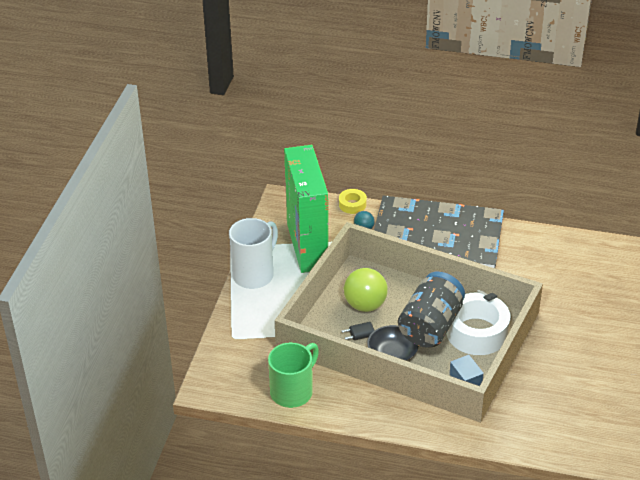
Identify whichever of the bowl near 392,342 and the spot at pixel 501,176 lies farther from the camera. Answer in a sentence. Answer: My answer is the spot at pixel 501,176.
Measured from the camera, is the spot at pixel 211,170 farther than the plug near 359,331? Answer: Yes.
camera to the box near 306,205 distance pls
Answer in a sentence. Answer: Its depth is about 2.46 meters.
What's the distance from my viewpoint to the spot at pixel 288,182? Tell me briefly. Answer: Approximately 2.56 meters.
